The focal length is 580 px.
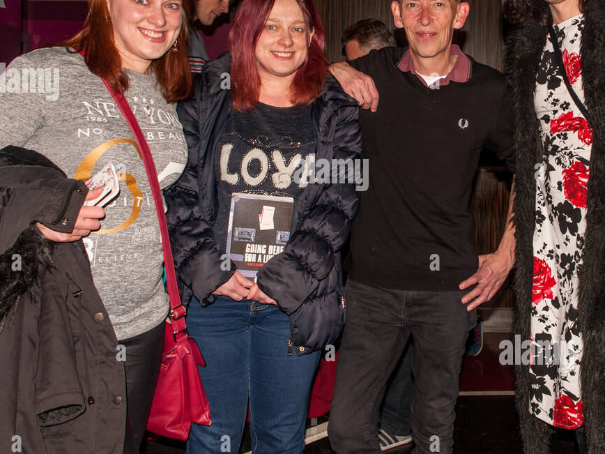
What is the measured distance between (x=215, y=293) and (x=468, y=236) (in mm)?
910

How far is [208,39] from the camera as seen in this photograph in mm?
5282

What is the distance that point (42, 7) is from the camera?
212 inches

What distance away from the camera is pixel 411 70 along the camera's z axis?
2.09 meters

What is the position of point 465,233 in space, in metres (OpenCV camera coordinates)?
(0.57, 0.02, 2.02)

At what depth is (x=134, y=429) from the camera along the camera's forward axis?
1.63 metres

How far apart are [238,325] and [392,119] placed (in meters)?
0.88

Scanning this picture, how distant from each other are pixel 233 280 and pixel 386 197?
639 mm

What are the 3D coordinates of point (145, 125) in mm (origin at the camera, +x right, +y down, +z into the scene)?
(-436, -284, 1640)

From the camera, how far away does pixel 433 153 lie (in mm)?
1988

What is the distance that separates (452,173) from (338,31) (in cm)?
364

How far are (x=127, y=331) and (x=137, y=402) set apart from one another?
209 millimetres

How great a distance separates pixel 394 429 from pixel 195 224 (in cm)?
183

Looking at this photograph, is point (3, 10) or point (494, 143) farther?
point (3, 10)

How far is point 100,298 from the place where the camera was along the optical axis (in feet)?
4.63

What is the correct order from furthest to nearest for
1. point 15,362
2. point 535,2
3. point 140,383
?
1. point 535,2
2. point 140,383
3. point 15,362

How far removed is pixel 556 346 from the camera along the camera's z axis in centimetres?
178

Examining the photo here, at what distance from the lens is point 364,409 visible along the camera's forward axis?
203 centimetres

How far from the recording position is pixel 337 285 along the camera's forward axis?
1.83 metres

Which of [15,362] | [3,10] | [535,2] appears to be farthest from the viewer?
[3,10]

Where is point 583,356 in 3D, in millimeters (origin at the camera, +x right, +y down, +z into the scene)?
(798, 365, 1634)

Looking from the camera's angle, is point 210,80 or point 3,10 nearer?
point 210,80
